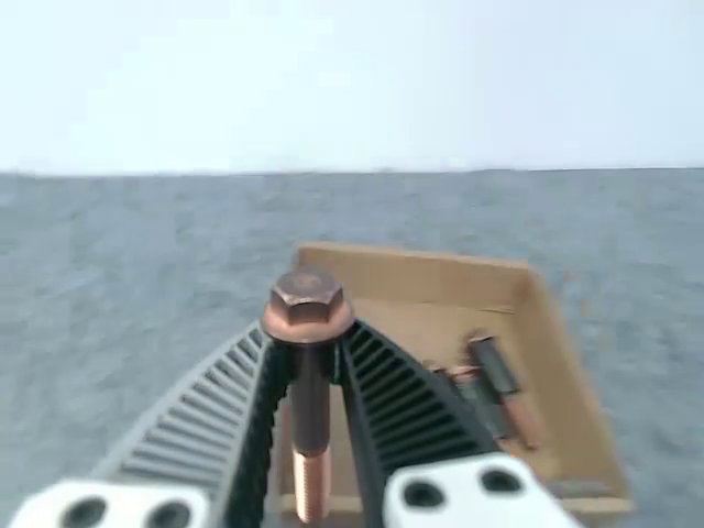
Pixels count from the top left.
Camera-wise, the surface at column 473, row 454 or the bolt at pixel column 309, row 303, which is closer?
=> The surface at column 473, row 454
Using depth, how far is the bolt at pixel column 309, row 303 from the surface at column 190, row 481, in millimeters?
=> 42 mm
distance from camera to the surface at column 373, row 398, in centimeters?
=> 9.5 cm
